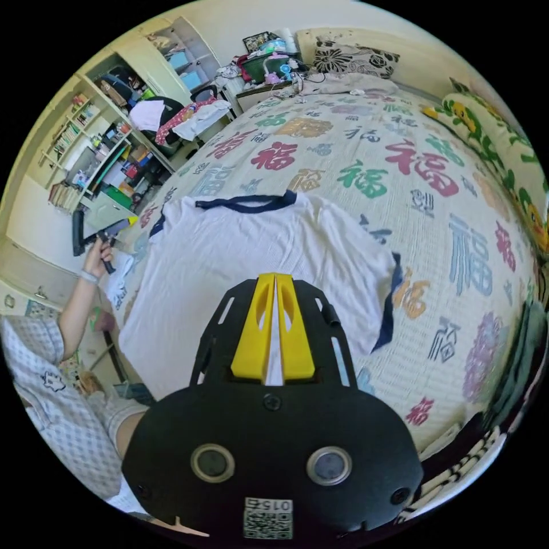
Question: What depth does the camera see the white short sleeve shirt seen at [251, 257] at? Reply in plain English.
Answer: Depth: 30.4 cm.

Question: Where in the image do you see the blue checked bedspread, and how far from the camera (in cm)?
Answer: I can't spot any blue checked bedspread.

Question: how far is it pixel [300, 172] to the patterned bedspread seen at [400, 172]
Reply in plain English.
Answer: Around 24.7 cm, point to point.

